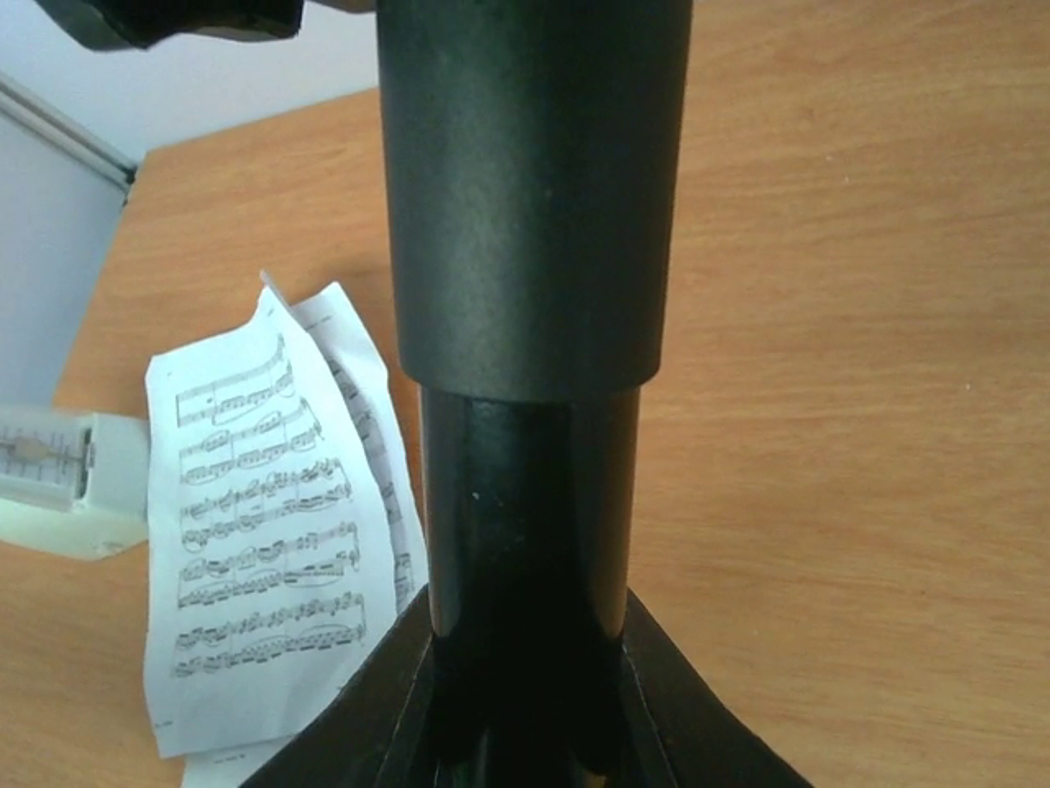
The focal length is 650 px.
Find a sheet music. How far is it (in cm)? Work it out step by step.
Pixel: (271, 558)
Edge pixels: (269, 740), (271, 291)
Span in the image = sqrt((271 - 269)^2 + (740 - 291)^2) = 449 px
Actual span: about 28.6 cm
Distance from the camera = focal length * actual span / span in the image = 650 * 28.6 / 449 = 41.4 cm
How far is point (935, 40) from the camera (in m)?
0.368
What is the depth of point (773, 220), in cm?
37.3
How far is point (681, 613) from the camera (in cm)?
32.3
